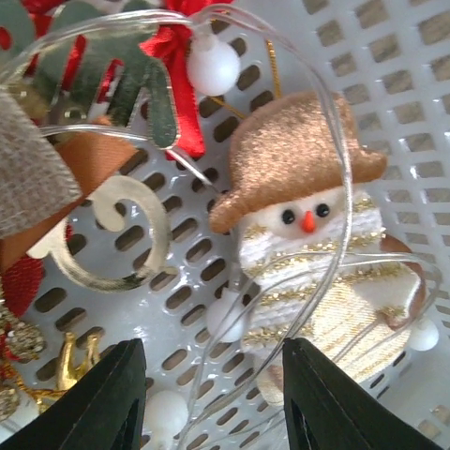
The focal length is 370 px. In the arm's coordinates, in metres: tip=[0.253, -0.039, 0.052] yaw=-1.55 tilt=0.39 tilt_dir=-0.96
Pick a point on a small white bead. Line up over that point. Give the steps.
Small white bead: pixel (213, 61)
Where the gripper would land: (178, 301)
Error right in the image ≈ 0.009 m
Error up in the image ≈ 0.079 m
Image right, in the arm's axes = (cos(yaw), sin(yaw)) = (cos(-1.55), sin(-1.55)) = (0.021, -1.000)
Image up, in the arm's axes = (-sin(yaw), cos(yaw)) = (1.000, 0.021)
Move = error right × image right + error up × image up = 0.009 × (0.021, -1.000) + 0.079 × (1.000, 0.021) = (0.079, -0.007) m
Target = tip + move = (0.253, -0.039) + (0.079, -0.007) = (0.332, -0.046) m
Distance to move = √(0.079² + (-0.007)²) = 0.079 m
Lined up before the move (within 0.02 m)? 0.079 ≥ 0.02, so no
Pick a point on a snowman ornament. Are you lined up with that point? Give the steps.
Snowman ornament: pixel (284, 201)
Where the gripper would land: (178, 301)
Error right in the image ≈ 0.033 m
Error up in the image ≈ 0.037 m
Image right, in the arm's axes = (cos(yaw), sin(yaw)) = (cos(-1.55), sin(-1.55)) = (0.021, -1.000)
Image up, in the arm's axes = (-sin(yaw), cos(yaw)) = (1.000, 0.021)
Move = error right × image right + error up × image up = 0.033 × (0.021, -1.000) + 0.037 × (1.000, 0.021) = (0.038, -0.032) m
Target = tip + move = (0.253, -0.039) + (0.038, -0.032) = (0.291, -0.071) m
Distance to move = √(0.038² + (-0.032)²) = 0.050 m
Lined up (within 0.02 m)? 0.050 ≥ 0.02, so no
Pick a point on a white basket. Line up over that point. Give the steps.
White basket: pixel (421, 74)
Where the gripper would land: (178, 301)
Error right in the image ≈ 0.062 m
Error up in the image ≈ 0.074 m
Image right, in the arm's axes = (cos(yaw), sin(yaw)) = (cos(-1.55), sin(-1.55)) = (0.021, -1.000)
Image up, in the arm's axes = (-sin(yaw), cos(yaw)) = (1.000, 0.021)
Move = error right × image right + error up × image up = 0.062 × (0.021, -1.000) + 0.074 × (1.000, 0.021) = (0.075, -0.060) m
Target = tip + move = (0.253, -0.039) + (0.075, -0.060) = (0.328, -0.099) m
Distance to move = √(0.075² + (-0.060)²) = 0.096 m
Lined up before the move (within 0.02 m)? 0.096 ≥ 0.02, so no
